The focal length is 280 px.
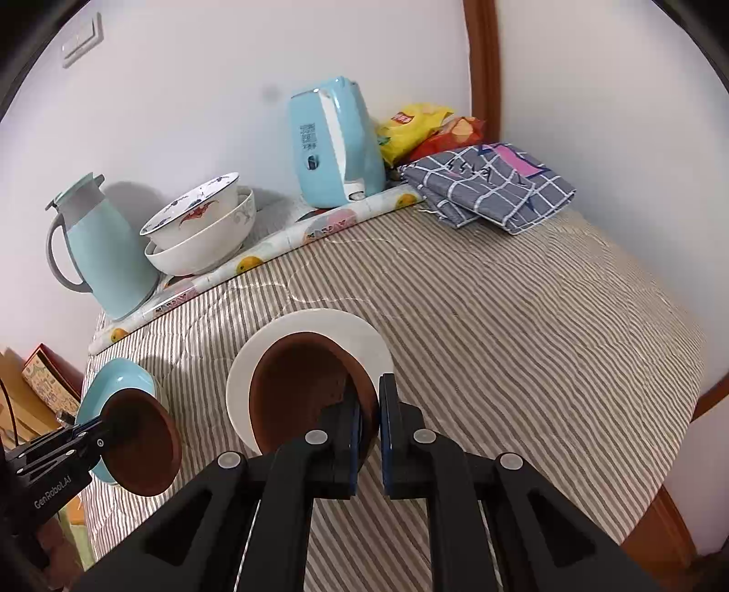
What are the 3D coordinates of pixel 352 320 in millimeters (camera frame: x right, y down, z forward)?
(-13, 8, 212)

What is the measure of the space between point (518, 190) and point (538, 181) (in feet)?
0.214

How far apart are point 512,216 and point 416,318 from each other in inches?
8.97

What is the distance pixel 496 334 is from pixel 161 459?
297 mm

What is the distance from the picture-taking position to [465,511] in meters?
0.049

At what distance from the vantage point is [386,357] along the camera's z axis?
0.187 m

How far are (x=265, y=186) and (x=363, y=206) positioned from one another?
226 millimetres

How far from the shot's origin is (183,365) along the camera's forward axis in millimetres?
271

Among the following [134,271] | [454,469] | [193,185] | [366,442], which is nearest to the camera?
[454,469]

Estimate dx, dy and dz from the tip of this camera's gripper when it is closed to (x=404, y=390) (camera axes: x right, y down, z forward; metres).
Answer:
(0.028, 0.031, 0.102)

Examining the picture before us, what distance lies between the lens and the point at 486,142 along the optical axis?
58.7 cm

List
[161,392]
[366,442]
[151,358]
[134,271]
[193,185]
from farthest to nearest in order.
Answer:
[193,185]
[134,271]
[151,358]
[161,392]
[366,442]

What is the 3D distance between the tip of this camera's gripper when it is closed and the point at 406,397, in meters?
0.108

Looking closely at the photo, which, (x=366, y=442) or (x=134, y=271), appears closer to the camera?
(x=366, y=442)

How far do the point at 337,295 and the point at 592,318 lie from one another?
11.70 inches

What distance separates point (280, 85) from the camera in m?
0.354

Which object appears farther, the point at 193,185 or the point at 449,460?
the point at 193,185

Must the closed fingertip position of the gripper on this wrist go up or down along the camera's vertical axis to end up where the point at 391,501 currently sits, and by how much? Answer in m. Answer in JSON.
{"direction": "down", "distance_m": 0.104}

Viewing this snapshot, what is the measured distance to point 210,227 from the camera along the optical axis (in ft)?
0.969

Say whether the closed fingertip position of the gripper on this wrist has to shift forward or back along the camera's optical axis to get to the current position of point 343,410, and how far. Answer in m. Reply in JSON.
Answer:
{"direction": "back", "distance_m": 0.040}

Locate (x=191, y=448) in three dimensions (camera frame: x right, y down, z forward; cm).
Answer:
(-17.2, 13.4, 20.6)

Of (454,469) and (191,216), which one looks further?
(191,216)

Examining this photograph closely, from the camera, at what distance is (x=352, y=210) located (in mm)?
378

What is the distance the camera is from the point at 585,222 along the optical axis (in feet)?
1.197

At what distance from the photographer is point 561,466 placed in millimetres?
162

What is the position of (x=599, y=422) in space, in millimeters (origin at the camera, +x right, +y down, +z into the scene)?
(209, 102, 175)

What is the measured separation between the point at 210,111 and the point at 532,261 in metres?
0.550
